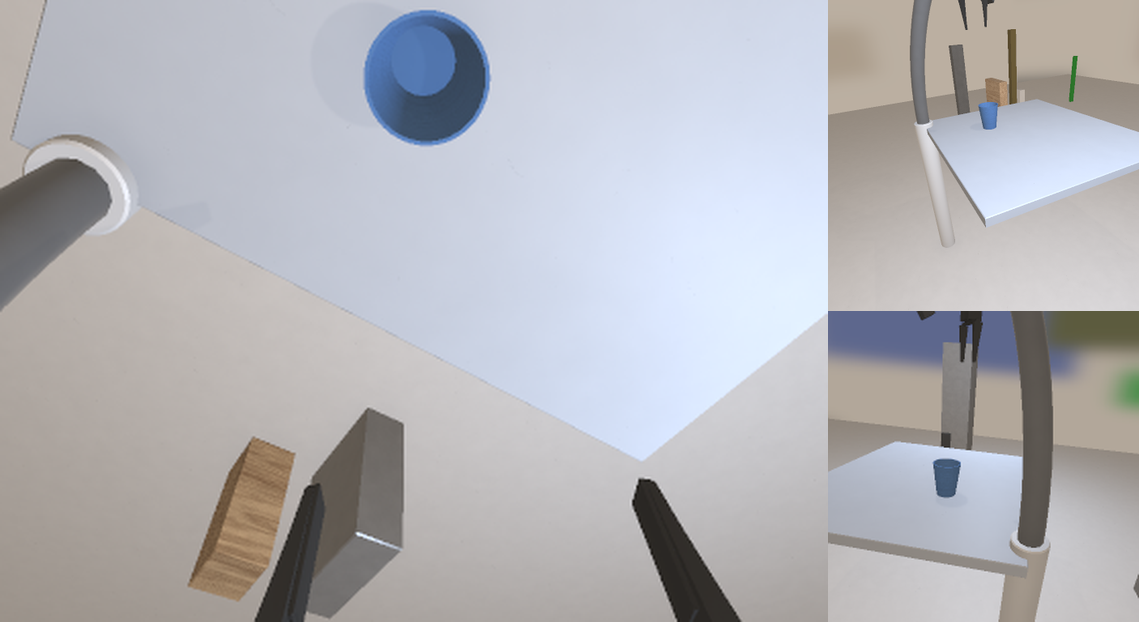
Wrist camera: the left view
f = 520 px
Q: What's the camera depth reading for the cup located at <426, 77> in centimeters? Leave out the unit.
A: 44
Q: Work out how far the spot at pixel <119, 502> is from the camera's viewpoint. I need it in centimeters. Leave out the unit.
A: 196
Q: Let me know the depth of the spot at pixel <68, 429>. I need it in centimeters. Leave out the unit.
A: 175
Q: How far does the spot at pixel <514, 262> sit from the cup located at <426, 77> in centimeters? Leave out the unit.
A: 20
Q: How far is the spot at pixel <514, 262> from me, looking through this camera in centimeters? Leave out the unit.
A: 54
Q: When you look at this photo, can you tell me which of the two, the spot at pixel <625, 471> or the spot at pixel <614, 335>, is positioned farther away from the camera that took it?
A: spot at pixel <625, 471>
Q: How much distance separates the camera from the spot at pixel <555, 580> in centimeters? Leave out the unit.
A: 227
